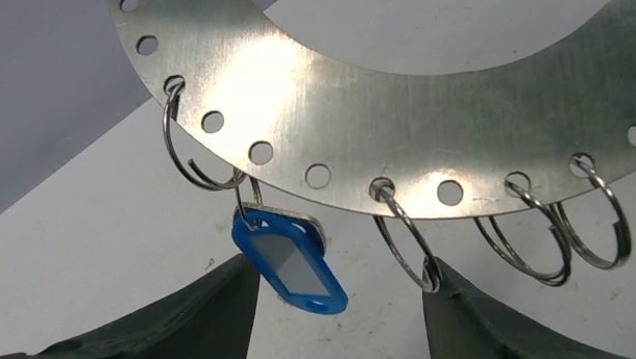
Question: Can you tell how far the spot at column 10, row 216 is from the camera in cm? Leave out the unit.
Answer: 52.3

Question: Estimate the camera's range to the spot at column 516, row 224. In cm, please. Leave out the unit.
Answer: 31.3

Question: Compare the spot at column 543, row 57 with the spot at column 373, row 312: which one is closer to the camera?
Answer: spot at column 543, row 57

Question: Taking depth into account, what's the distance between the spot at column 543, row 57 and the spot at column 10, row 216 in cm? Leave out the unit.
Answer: 58.8

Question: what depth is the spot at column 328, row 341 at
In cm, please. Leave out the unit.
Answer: 30.2

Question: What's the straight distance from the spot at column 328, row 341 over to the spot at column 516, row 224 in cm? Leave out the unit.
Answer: 15.8

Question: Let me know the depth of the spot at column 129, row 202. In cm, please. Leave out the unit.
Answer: 47.2

